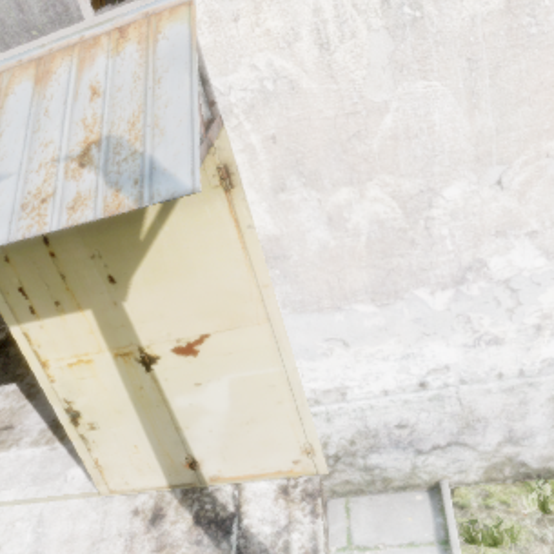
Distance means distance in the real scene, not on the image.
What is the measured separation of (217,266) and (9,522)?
15.3ft

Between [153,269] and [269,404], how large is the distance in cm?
191

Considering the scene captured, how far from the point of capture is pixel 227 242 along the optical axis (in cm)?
527

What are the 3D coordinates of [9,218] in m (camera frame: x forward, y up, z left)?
(3.63, 0.38, 1.77)

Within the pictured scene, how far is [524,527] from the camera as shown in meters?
5.93

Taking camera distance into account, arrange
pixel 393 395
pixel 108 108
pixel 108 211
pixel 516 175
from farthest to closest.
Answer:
1. pixel 393 395
2. pixel 516 175
3. pixel 108 108
4. pixel 108 211

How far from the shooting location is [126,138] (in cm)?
372

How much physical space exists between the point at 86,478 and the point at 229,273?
3934mm

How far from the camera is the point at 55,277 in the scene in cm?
552

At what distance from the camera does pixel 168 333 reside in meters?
5.76

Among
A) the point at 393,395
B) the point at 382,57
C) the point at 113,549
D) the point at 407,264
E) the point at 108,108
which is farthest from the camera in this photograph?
the point at 113,549

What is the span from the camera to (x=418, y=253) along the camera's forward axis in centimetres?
526

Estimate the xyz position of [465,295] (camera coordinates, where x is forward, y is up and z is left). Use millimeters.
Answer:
(5429, -180, -1614)

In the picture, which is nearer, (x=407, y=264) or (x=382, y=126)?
(x=382, y=126)

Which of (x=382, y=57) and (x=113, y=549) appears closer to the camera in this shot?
(x=382, y=57)

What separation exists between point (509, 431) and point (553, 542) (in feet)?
3.44

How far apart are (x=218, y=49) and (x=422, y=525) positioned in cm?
501

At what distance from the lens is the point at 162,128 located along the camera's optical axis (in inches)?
145

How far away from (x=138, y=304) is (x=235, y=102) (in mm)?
2144

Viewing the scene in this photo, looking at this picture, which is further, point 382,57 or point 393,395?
point 393,395

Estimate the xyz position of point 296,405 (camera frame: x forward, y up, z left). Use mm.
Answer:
(6100, -1362, -170)

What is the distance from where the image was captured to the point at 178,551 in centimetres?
618

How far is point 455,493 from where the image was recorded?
6.45 m
